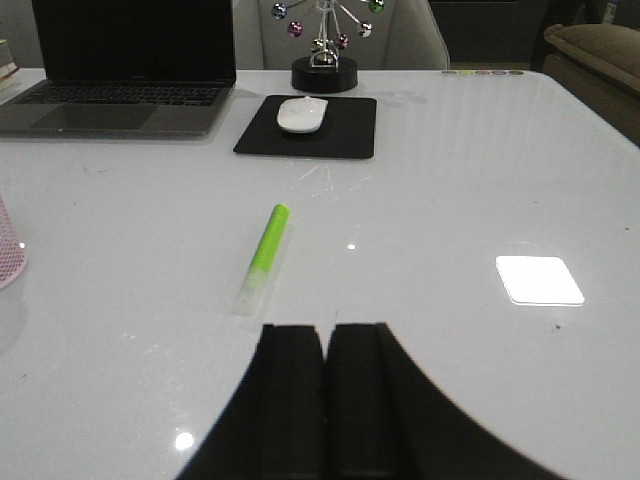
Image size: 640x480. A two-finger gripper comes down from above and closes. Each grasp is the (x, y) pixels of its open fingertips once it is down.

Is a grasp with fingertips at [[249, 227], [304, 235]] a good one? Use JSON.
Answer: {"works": true}

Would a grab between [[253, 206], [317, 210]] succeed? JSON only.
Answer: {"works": false, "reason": "misses"}

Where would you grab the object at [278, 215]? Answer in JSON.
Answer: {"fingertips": [[250, 241], [292, 246]]}

